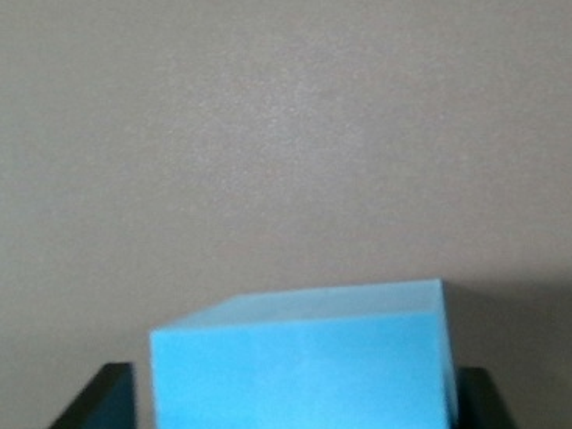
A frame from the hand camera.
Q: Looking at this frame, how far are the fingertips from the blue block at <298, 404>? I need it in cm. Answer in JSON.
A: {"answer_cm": 4.6}
